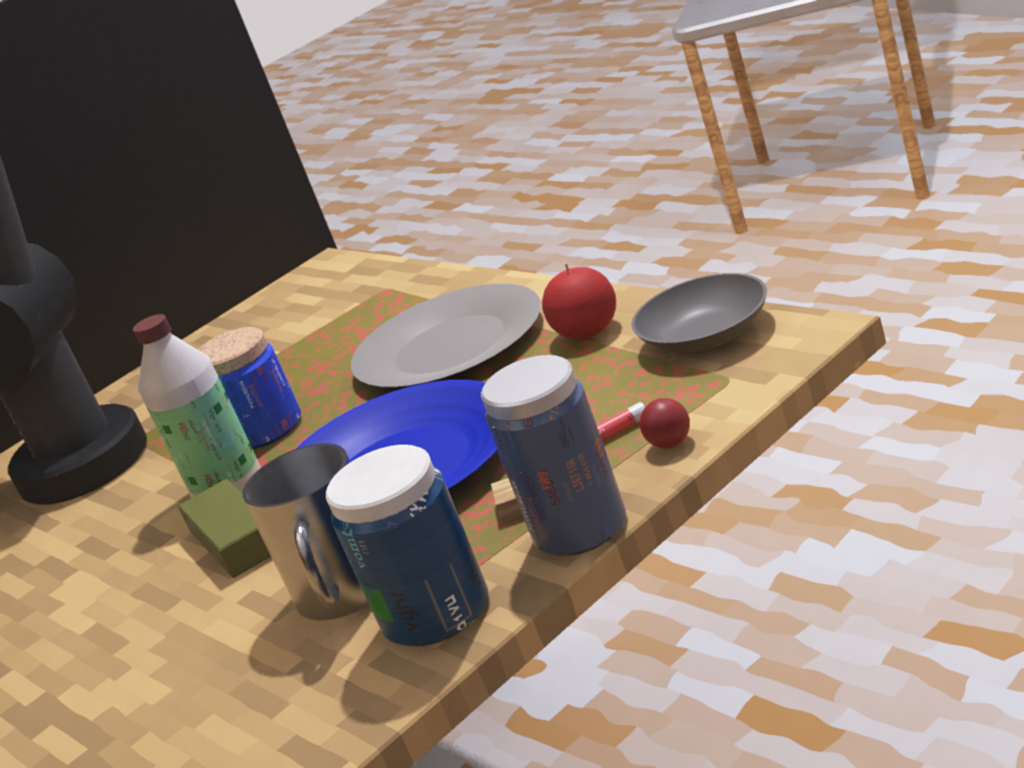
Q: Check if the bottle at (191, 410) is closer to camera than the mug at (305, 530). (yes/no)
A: no
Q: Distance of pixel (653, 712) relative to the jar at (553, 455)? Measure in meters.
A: 1.02
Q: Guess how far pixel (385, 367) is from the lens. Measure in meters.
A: 1.51
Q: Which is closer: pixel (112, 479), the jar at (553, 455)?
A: jar at (553, 455)
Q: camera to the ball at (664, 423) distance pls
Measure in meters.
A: 1.19
